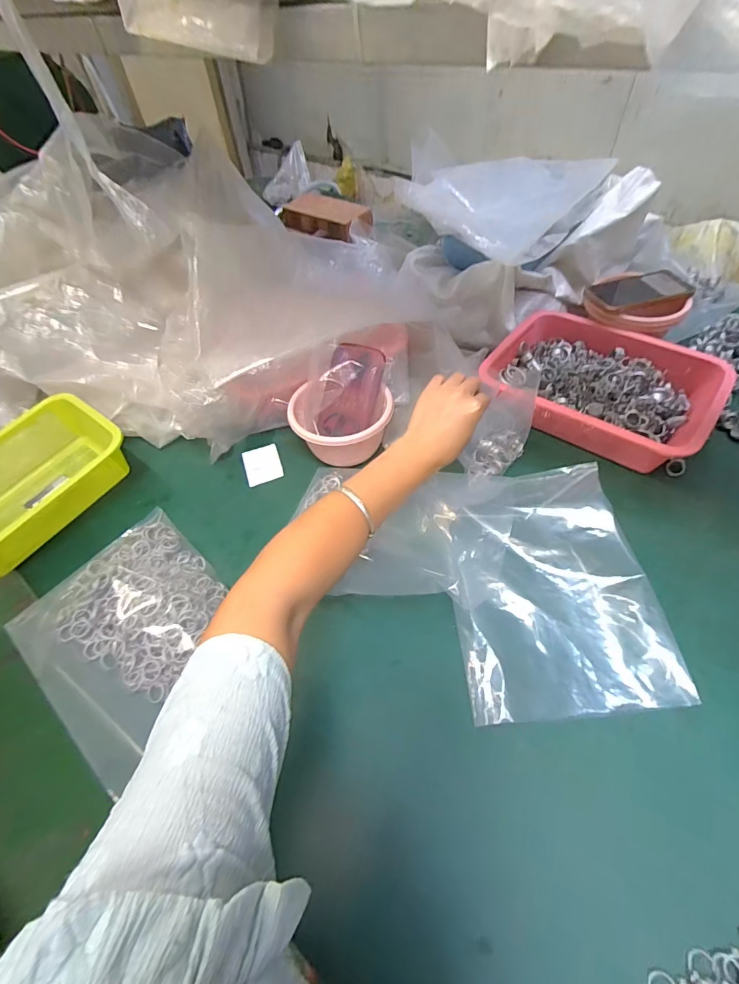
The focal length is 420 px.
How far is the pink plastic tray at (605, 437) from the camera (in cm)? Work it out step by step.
Edges: (499, 345), (714, 429)
Real span ≈ 35.5 cm
Span in the image = √((714 - 499)² + (429 - 345)²) = 231 px
Distance from the camera = focal length × real span / span in the image = 420 × 35.5 / 231 = 64.5 cm
